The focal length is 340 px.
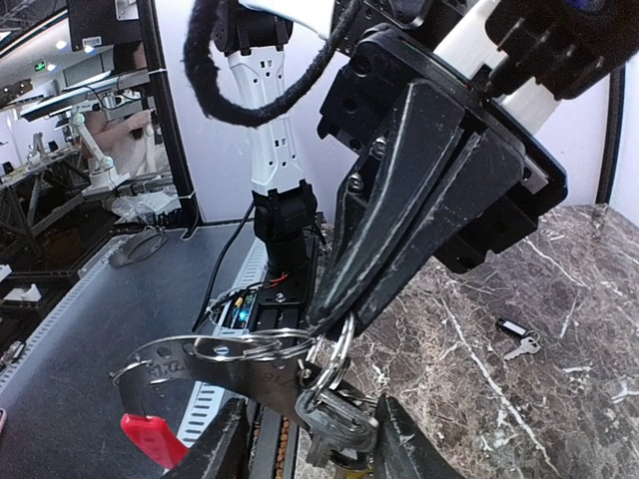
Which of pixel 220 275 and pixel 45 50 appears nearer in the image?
pixel 220 275

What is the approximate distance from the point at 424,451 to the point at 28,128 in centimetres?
399.9

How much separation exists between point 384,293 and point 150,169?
1444 millimetres

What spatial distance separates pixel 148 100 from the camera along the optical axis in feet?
2.34

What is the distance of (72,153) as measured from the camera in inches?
115.66

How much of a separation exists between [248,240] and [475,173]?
0.59 m

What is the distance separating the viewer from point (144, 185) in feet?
3.50

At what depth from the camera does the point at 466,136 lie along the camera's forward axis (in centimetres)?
10.0

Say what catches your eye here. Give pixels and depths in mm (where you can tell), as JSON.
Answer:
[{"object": "black fob", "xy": [512, 329], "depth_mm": 364}, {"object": "flat metal tag", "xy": [200, 367]}]

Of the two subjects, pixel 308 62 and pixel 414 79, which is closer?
pixel 414 79

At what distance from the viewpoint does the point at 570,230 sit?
0.54 m

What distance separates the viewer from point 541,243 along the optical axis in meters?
0.52

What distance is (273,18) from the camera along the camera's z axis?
0.35 m

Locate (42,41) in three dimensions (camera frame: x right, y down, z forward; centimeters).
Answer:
(-365.1, -270.9, 311.4)

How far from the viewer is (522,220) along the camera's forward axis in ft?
0.40

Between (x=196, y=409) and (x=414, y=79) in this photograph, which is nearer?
(x=414, y=79)

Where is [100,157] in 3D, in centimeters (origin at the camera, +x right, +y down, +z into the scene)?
(-76.4, -30.2, 106.2)

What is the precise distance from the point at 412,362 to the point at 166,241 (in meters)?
0.57
